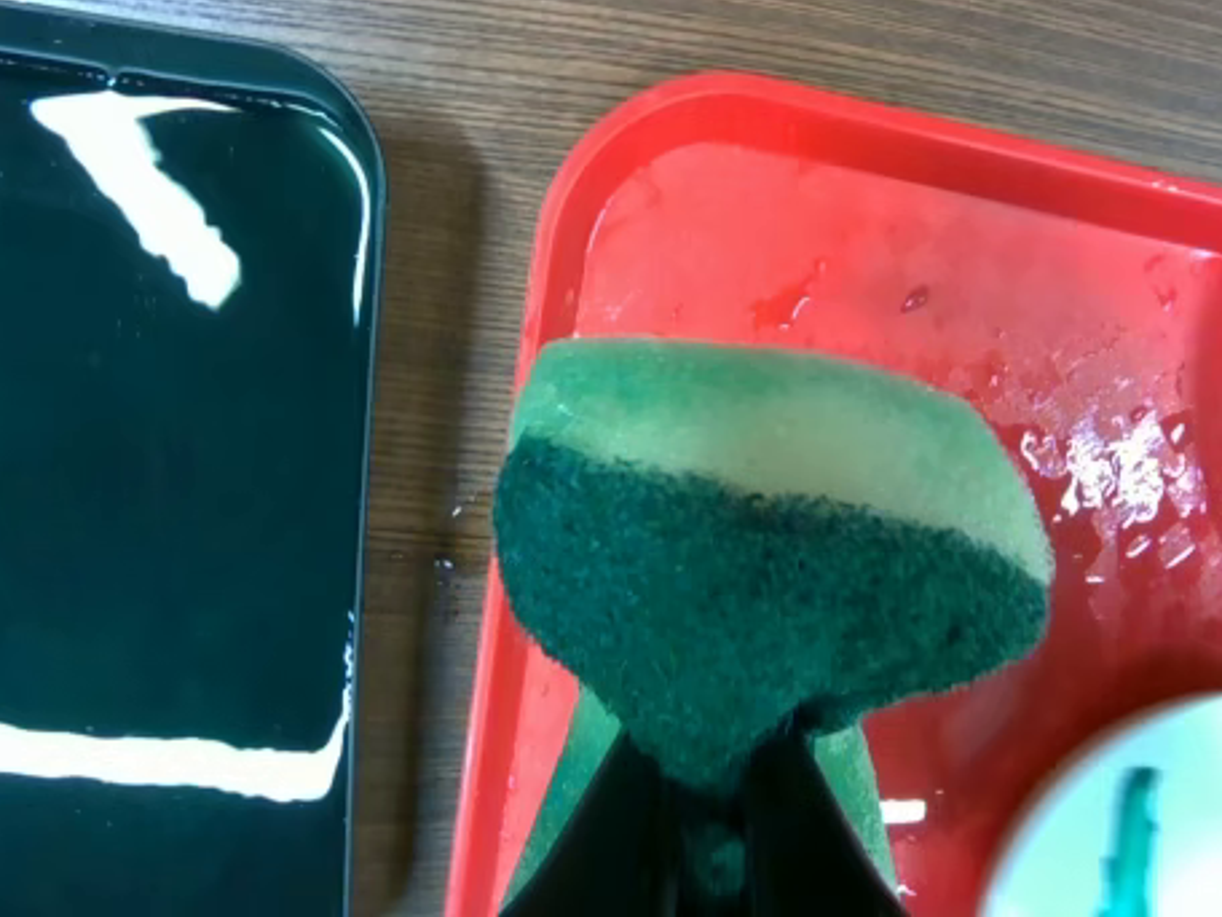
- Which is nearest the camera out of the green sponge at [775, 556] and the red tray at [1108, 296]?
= green sponge
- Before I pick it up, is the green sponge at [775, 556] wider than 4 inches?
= No
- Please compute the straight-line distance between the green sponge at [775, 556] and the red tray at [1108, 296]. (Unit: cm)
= 21.9
